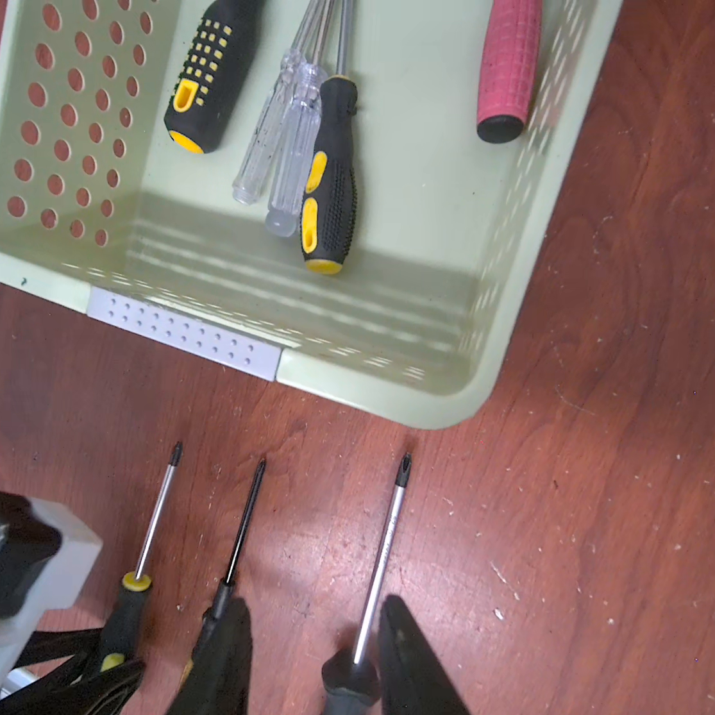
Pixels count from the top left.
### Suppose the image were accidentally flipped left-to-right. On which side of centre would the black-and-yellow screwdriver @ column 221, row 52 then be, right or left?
right

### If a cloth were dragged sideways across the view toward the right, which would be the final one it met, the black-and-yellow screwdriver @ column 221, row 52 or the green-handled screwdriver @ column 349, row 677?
the green-handled screwdriver

